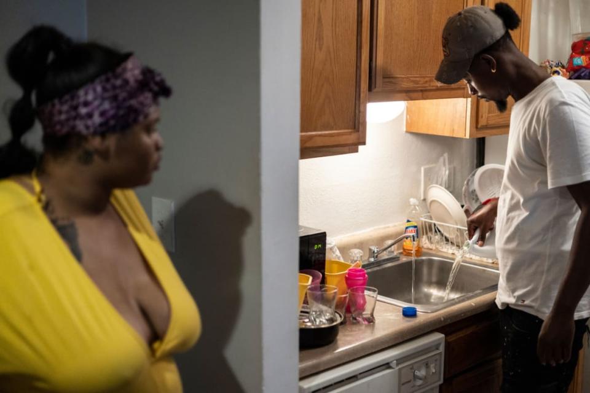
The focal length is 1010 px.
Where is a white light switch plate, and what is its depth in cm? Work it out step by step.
Position in the image: (164, 221)
Edge pixels: (159, 198), (169, 252)
Apparent size = √((169 - 159)² + (252 - 198)²) = 55 px
Actual size ≈ 12.6 cm
Depth = focal length × actual size / apparent size = 1010 × 12.6 / 55 = 231.4 cm
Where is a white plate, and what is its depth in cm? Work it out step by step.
Position in the image: (446, 212)
Edge pixels: (431, 185), (462, 241)
Apparent size = √((462 - 431)² + (241 - 185)²) = 64 px
Actual size ≈ 21.7 cm
Depth = focal length × actual size / apparent size = 1010 × 21.7 / 64 = 342.5 cm
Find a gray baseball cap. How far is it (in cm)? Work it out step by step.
Position in the image: (467, 40)
Edge pixels: (439, 81), (489, 8)
Apparent size = √((489 - 439)² + (81 - 8)²) = 88 px
Actual size ≈ 23.5 cm
Depth = focal length × actual size / apparent size = 1010 × 23.5 / 88 = 269.7 cm
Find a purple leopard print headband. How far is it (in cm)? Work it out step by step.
Position in the image: (106, 102)
Edge pixels: (42, 124), (165, 80)
Apparent size = √((165 - 42)² + (124 - 80)²) = 131 px
Actual size ≈ 22.6 cm
Depth = focal length × actual size / apparent size = 1010 × 22.6 / 131 = 174.2 cm
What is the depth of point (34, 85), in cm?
178.5
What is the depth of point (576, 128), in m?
2.497
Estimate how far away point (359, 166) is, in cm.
331.9
